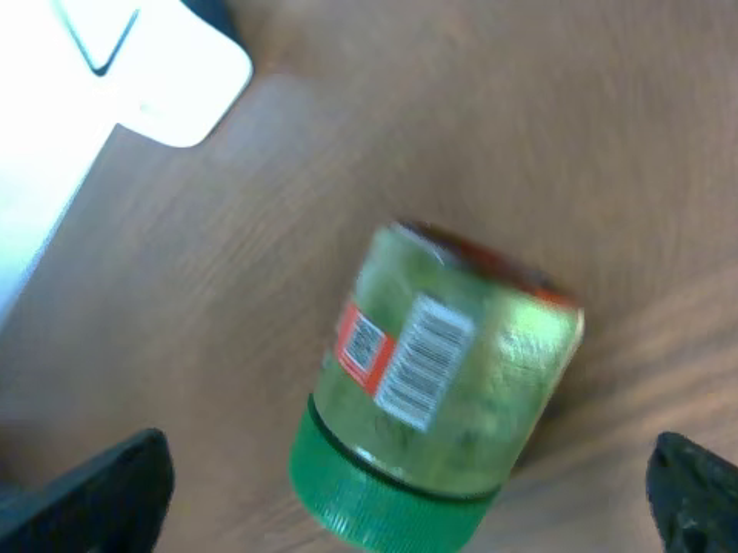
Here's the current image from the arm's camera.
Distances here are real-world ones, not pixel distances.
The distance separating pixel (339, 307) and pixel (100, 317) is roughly 12.0 inches.
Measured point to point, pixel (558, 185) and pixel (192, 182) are 11.0 inches apart.
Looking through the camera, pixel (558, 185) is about 6.9 inches away.
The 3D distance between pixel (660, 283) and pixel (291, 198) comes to 7.8 inches.
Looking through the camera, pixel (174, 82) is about 12.5 inches away.
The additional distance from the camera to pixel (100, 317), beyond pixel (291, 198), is 6.7 inches.
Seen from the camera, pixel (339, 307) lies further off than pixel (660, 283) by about 3.9 inches.
